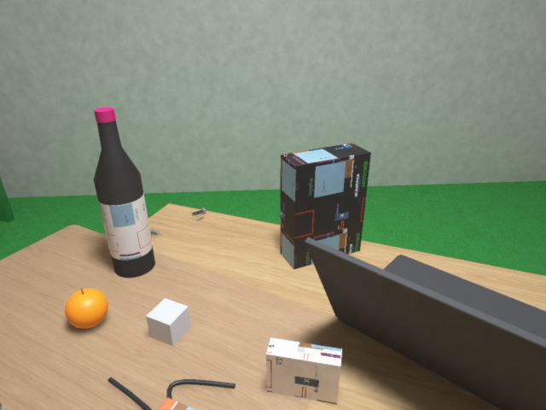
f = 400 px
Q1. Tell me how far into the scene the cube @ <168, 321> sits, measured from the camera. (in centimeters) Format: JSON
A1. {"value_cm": 57.5}

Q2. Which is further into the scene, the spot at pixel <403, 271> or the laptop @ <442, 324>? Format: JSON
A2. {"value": "spot at pixel <403, 271>"}

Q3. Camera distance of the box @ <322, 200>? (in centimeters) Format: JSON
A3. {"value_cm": 71.5}

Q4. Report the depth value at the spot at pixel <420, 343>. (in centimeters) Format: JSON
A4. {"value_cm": 50.3}

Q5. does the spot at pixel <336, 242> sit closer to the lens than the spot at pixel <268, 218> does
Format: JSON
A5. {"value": true}

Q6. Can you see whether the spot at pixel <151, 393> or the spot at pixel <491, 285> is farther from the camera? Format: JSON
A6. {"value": "spot at pixel <491, 285>"}

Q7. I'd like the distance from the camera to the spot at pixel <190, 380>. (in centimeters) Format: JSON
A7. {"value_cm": 52.9}

